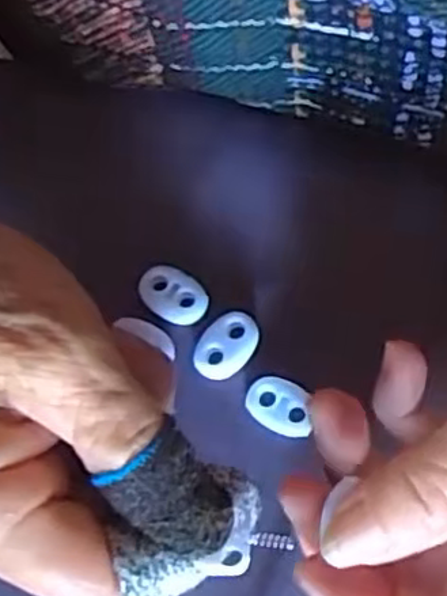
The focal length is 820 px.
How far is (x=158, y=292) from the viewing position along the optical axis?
25.8 cm

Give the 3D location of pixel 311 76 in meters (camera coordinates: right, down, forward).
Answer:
(0.027, -0.065, 0.254)

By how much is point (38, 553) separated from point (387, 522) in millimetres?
78

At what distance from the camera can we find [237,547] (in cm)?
18.9

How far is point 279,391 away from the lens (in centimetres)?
24.5

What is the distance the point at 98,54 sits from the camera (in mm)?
267

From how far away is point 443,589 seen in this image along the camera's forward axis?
0.190 meters

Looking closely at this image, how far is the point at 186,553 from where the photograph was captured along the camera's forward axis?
18.6 centimetres

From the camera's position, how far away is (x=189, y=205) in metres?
0.275

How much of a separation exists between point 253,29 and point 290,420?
0.370 feet

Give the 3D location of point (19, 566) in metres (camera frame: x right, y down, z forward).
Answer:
(-0.045, 0.059, 0.175)

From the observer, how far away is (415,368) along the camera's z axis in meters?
0.216

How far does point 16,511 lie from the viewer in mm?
174

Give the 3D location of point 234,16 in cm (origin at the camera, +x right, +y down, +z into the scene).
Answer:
(0.4, -7.7, 24.0)

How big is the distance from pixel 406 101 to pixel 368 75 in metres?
0.013

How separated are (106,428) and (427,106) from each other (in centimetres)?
13.7
